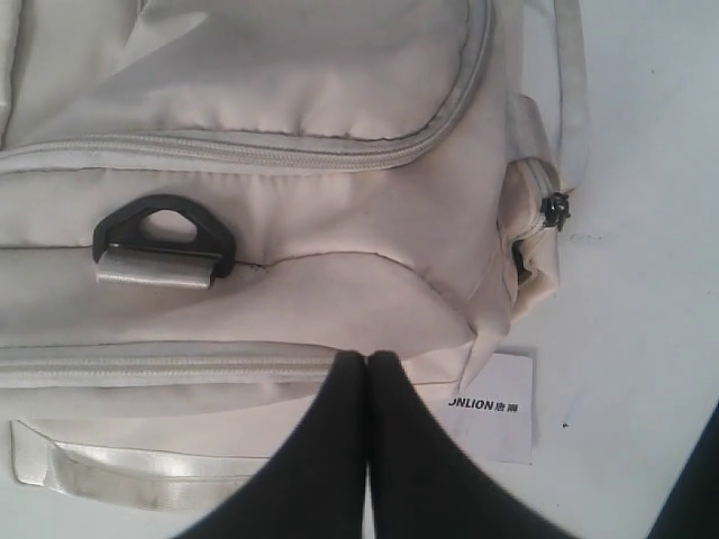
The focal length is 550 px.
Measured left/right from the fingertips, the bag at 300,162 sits 2.3 cm to the left.
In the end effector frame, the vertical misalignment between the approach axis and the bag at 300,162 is 2.9 cm up.
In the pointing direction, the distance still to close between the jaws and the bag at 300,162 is 9.8 cm.
